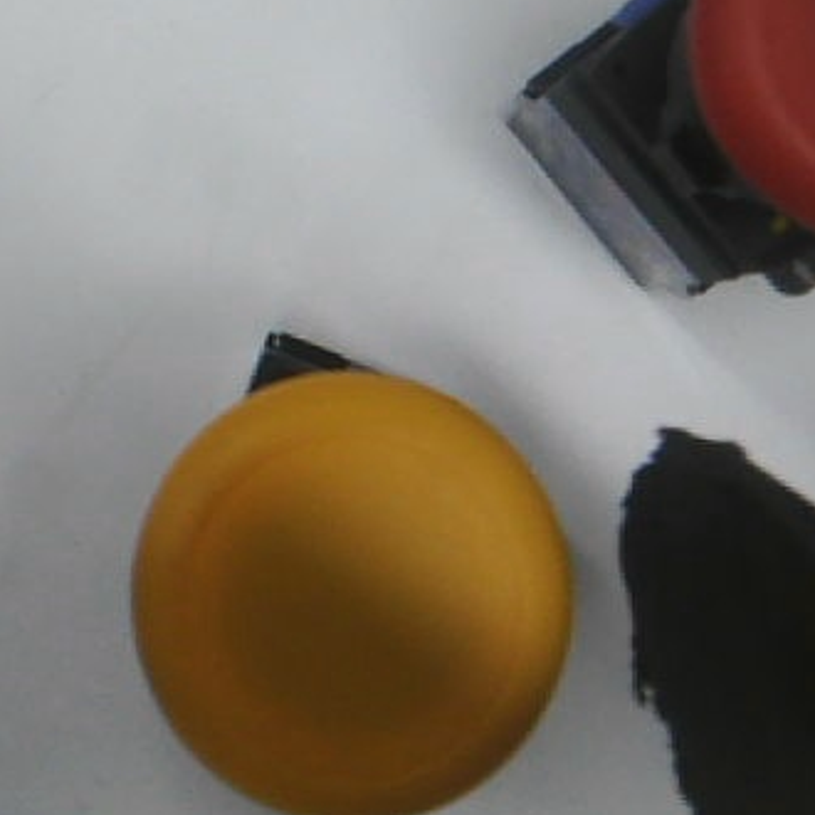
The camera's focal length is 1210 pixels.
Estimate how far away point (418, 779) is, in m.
0.10
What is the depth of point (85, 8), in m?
0.18
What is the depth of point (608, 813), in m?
0.18
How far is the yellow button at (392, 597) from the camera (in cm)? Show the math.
Actual size ≈ 3.8 cm
Edges: (134, 597), (569, 597)
Size in the image = 569 − 134 = 435 px
Depth = focal length × actual size / size in the image = 1210 × 3.8 / 435 = 10.6 cm
